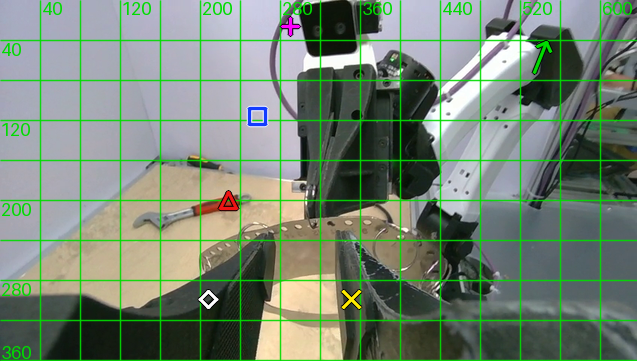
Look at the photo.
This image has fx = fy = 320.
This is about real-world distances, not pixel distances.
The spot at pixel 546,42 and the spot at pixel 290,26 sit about 49.8 cm from each other.
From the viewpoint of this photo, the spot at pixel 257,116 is 83.7 cm away.
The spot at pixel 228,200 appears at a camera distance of 76.0 cm.
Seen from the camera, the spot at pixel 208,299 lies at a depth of 7.4 cm.
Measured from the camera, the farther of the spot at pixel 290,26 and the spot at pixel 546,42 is the spot at pixel 290,26.
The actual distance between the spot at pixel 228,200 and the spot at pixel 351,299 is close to 70.5 cm.
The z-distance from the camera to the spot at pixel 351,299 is 9.5 cm.
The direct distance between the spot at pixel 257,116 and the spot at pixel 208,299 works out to 80.2 cm.
